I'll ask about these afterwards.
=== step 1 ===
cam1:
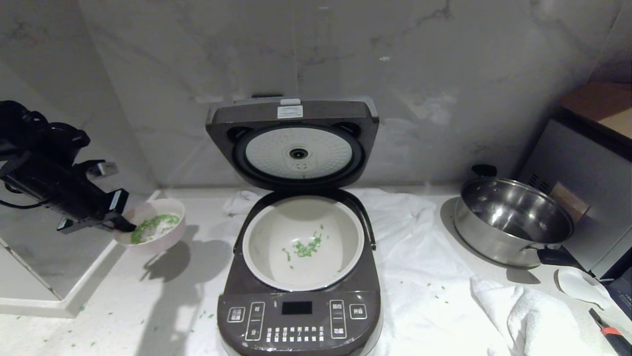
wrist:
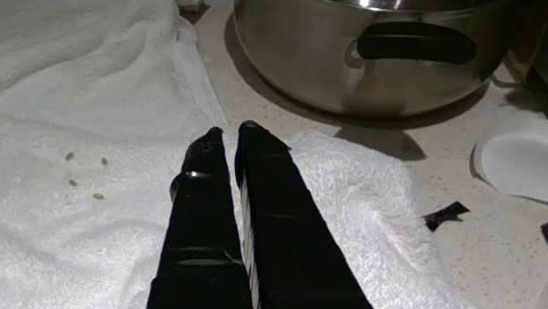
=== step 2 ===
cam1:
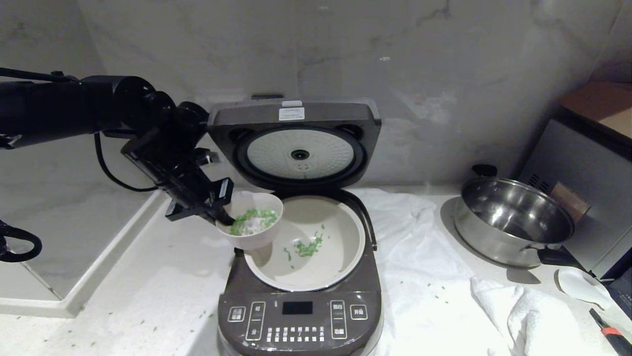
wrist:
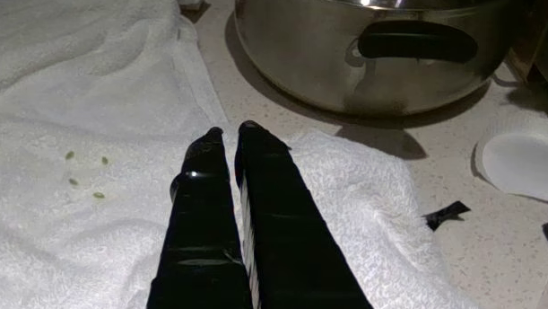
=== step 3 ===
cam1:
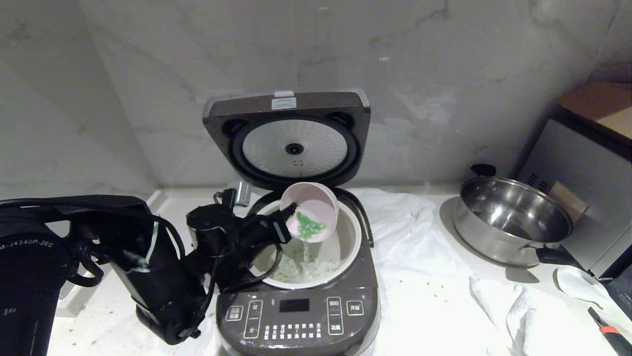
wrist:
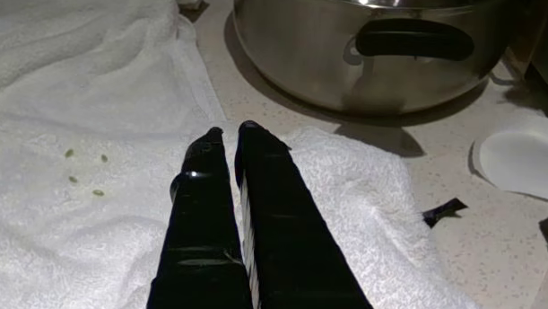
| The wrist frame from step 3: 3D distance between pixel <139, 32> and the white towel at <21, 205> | 227 millimeters |
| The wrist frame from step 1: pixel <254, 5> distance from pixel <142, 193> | 182 millimeters |
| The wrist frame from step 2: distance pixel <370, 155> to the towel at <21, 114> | 289 millimeters |
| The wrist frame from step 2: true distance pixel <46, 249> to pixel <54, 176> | 68 millimeters |
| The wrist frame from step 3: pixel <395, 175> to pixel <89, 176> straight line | 215 millimeters |
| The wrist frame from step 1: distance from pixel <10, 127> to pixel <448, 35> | 331 millimeters |
